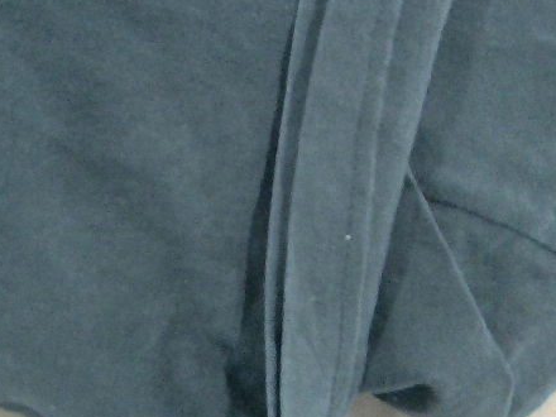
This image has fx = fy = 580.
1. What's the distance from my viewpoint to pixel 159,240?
6 in.
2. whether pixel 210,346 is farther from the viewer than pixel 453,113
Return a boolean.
False
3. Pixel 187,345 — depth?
6 in.
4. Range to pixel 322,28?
7 in.
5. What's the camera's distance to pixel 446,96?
8 in.
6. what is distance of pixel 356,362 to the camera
7 in.
